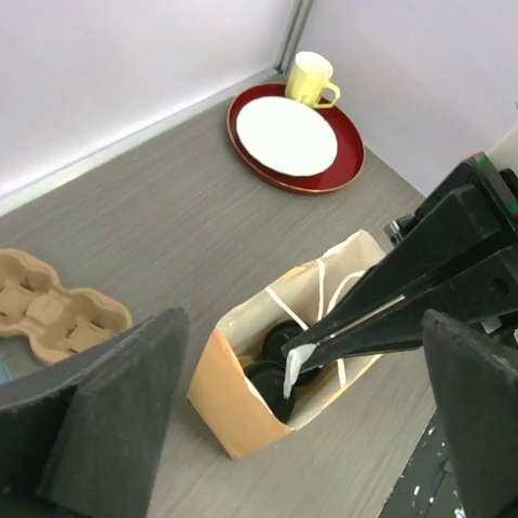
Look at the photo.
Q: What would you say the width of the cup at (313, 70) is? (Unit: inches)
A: Around 4.1in across.
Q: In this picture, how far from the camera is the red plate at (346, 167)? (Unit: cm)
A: It's about 91.0cm away.
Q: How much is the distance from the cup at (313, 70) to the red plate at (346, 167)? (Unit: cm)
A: 21.2cm or so.
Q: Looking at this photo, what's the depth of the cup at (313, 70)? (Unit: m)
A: Estimated at 0.880m.
